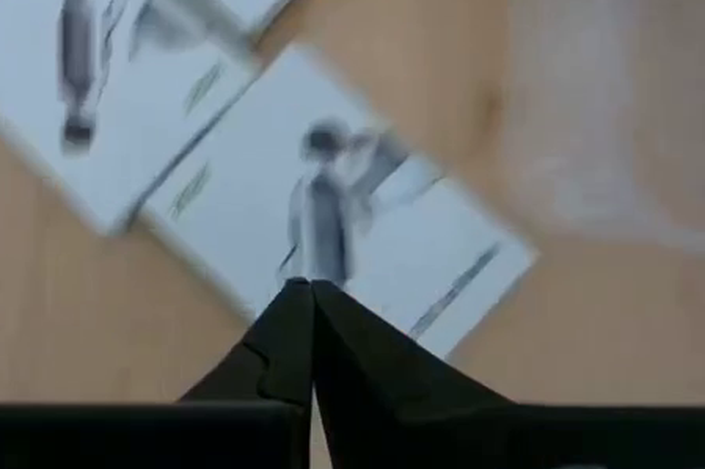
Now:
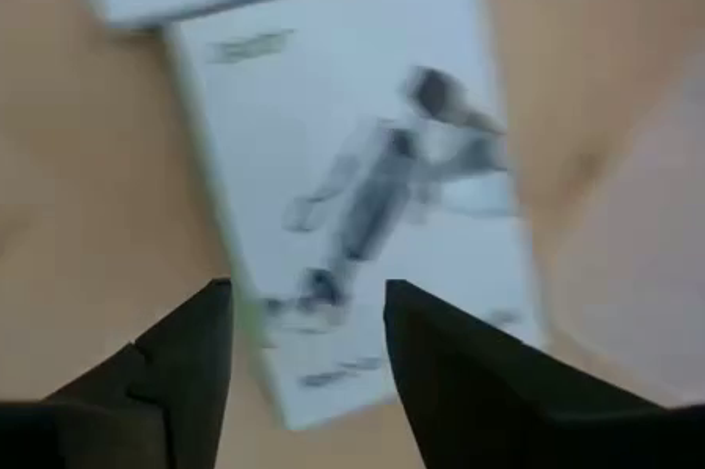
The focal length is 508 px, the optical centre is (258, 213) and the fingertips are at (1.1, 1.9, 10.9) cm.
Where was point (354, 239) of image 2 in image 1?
[336, 268]
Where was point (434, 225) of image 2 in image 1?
[384, 225]
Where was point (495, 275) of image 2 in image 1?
[457, 229]
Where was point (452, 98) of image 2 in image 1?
[341, 133]
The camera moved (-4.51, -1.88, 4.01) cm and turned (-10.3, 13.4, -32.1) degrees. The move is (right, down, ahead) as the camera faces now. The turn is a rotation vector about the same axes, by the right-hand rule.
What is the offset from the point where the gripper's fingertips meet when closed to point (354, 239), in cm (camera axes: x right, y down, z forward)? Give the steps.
In image 1: (336, 268)
Lens distortion: small
Without the rotation = (336, 268) rotated by (10.3, -13.4, 32.1) degrees = (206, 181)
Shift in x = 206 - 354 = -148 px
Pixels from centre = 206 - 258 = -52 px
Depth = (focal length * move right - pixels from centre * move ahead) / shift = (508 * (-4.51) - (-52) * 4.01) / (-148) = (-2291.08 - (-208.52)) / (-148) = -2082.56 / (-148) = 14.1 cm
Right of the camera = (x - centre x) * depth / focal length = (354 - 258) * 14.1 / 508 = 2.7 cm
Down from the camera = (y - centre y) * depth / focal length = (239 - 213) * 14.1 / 508 = 0.7 cm
From the fingertips = (right, down, depth) - fingertips = (2.7, 0.7, 14.1) - (1.1, 1.9, 10.9) = (1.6, -1.2, 3.2) cm
If I closed now, would that point be between the fingertips? no
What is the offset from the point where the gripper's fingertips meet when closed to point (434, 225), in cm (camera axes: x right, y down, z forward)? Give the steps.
In image 1: (384, 225)
Lens distortion: small
Without the rotation = (384, 225) rotated by (10.3, -13.4, 32.1) degrees = (268, 170)
Shift in x = 268 - 434 = -166 px
Pixels from centre = 268 - 258 = 10 px
Depth = (focal length * move right - pixels from centre * move ahead) / shift = (508 * (-4.51) - 10 * 4.01) / (-166) = (-2291.08 - 40.1) / (-166) = -2331.18 / (-166) = 14.0 cm
Right of the camera = (x - centre x) * depth / focal length = (434 - 258) * 14.0 / 508 = 4.9 cm
Down from the camera = (y - centre y) * depth / focal length = (225 - 213) * 14.0 / 508 = 0.3 cm
From the fingertips = (right, down, depth) - fingertips = (4.9, 0.3, 14.0) - (1.1, 1.9, 10.9) = (3.8, -1.6, 3.1) cm
If I closed now, would that point be between the fingertips? no
